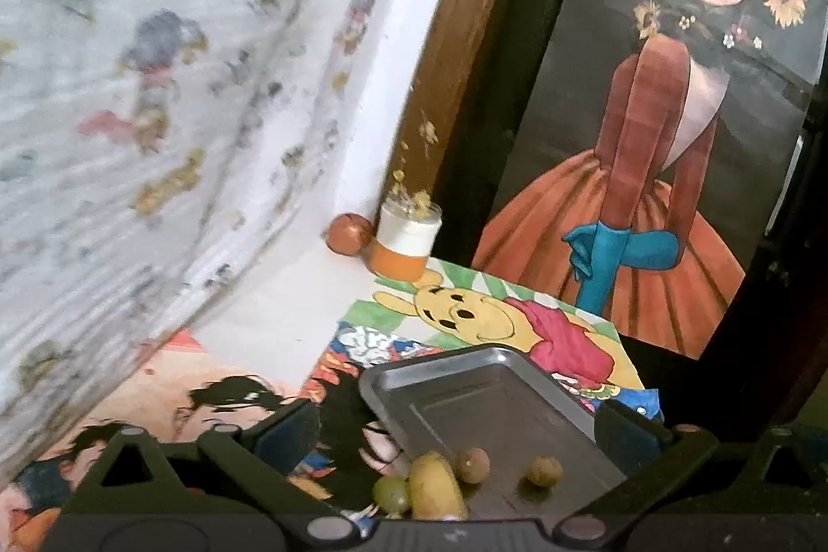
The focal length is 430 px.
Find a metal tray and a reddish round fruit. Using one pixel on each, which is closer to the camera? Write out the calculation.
Metal tray: at (486, 397), depth ≈ 41.9 cm
Reddish round fruit: at (350, 231), depth ≈ 60.0 cm
Depths: 41.9 < 60.0
Closer: metal tray
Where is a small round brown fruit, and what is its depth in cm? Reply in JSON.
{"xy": [473, 465], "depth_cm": 31.0}
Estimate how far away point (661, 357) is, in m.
0.939
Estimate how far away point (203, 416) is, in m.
0.278
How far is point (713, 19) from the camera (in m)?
0.636
